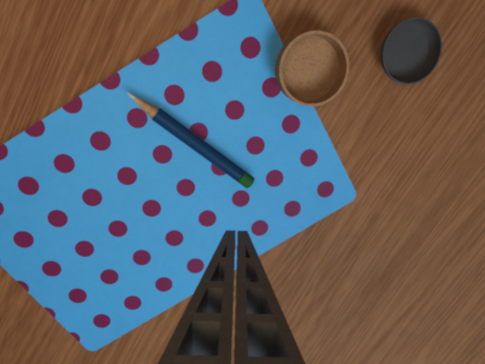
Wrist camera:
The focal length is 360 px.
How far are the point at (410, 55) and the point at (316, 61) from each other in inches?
around 3.5 inches
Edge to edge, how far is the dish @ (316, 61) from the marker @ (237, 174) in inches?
around 3.0 inches
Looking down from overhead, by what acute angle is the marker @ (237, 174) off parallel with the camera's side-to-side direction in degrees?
around 39°
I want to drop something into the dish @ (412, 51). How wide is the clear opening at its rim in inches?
around 2.1 inches
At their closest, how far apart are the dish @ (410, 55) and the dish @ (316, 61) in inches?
around 1.3 inches
